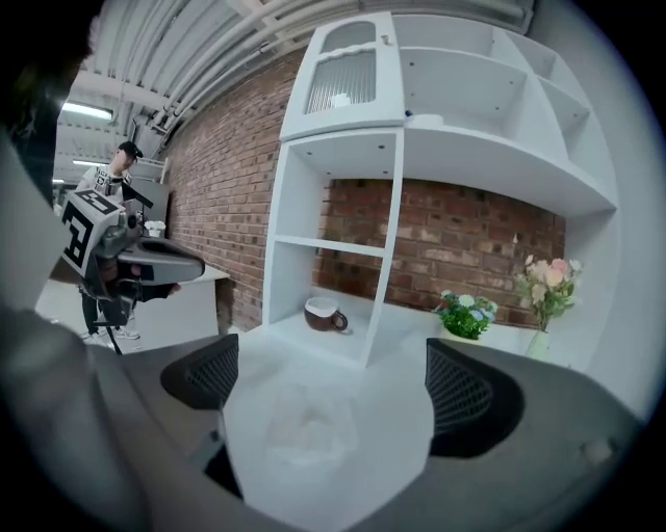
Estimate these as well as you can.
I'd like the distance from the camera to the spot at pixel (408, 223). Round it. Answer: 0.52 meters
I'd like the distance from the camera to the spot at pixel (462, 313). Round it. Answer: 0.31 meters
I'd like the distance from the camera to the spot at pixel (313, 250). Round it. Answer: 0.55 meters
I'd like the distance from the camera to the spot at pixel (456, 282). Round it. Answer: 0.48 meters
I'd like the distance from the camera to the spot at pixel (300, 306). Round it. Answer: 0.53 meters
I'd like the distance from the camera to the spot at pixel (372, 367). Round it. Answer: 0.30 meters
